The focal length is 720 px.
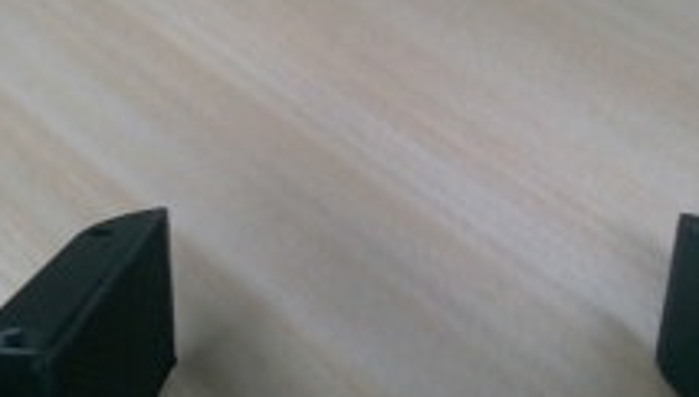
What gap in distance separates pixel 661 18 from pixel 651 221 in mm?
46

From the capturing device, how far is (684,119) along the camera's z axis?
127 mm

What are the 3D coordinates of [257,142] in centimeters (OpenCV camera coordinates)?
(-1.6, -1.0, 12.5)

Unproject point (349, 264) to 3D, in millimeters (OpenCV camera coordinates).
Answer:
(0, 10, 114)

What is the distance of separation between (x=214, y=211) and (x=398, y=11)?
55 mm

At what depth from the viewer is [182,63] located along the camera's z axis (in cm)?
13.4

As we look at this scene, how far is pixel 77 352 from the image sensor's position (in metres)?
0.061

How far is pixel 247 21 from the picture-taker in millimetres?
139

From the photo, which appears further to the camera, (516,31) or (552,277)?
(516,31)

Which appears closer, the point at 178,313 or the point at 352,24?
the point at 178,313

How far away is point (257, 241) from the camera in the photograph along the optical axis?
0.380 feet

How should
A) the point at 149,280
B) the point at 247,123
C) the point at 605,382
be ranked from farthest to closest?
the point at 247,123
the point at 605,382
the point at 149,280

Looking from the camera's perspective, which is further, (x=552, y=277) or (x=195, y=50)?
(x=195, y=50)

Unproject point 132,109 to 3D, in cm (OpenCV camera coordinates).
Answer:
(-3.9, -1.6, 12.9)

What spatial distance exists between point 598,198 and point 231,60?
71mm

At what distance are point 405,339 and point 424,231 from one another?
0.019 meters

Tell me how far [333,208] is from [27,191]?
52mm

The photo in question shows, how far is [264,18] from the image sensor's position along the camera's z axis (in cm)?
13.9

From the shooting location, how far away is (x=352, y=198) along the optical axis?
12.0 centimetres

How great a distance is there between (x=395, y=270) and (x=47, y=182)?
0.200 feet

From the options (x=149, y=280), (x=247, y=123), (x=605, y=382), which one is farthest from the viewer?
(x=247, y=123)

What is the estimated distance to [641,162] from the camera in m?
0.123

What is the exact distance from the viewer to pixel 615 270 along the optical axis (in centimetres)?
11.3
